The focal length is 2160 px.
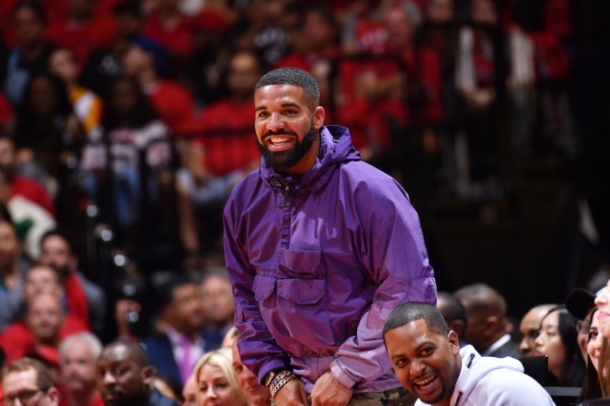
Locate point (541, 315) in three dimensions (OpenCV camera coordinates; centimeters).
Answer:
(120, 57, 1096)

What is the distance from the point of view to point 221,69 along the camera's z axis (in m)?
21.1

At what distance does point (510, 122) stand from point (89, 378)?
190 inches

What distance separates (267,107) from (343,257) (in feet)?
1.93

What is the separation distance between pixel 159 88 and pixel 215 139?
2576mm

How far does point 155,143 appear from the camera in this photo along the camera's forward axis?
1794 centimetres

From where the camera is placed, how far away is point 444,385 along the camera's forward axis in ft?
24.4

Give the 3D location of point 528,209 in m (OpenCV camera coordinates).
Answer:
(1.76, 0.05, 17.05)

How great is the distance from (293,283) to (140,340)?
8581 millimetres

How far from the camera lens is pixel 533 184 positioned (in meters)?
17.3

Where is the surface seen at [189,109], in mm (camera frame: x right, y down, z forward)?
(-1090, -887, 20391)

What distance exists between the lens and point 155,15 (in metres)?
22.6

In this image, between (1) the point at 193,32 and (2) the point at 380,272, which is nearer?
(2) the point at 380,272

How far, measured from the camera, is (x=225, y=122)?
63.0 feet

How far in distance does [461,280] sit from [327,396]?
31.7 ft

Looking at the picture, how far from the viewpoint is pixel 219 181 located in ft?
59.8

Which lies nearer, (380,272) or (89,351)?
(380,272)

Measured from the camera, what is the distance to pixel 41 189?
17891 mm

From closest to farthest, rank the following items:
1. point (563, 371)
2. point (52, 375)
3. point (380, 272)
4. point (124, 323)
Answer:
point (380, 272) → point (563, 371) → point (52, 375) → point (124, 323)

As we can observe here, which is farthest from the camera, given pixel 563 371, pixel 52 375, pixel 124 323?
pixel 124 323

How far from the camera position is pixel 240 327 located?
8.05 meters

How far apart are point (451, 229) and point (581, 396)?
9.07m

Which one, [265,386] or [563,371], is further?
[563,371]
